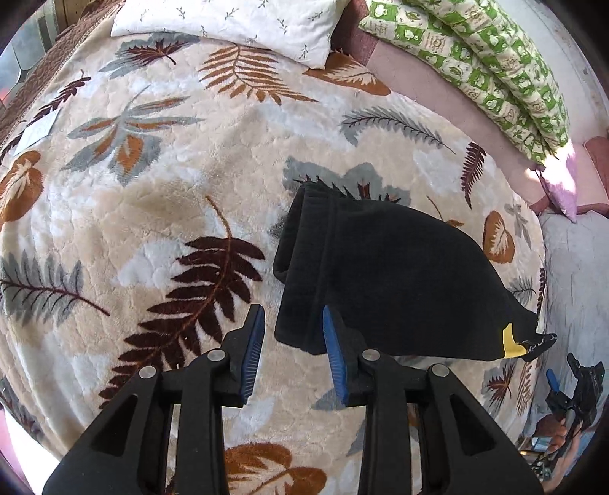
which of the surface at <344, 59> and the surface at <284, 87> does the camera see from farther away The surface at <344, 59>, I'd say.
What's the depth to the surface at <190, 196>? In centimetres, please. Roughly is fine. Roughly 17 centimeters.
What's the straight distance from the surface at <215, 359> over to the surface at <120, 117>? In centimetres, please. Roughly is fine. Roughly 27 centimeters.
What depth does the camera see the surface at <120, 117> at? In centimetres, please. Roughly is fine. Close to 18 centimeters.
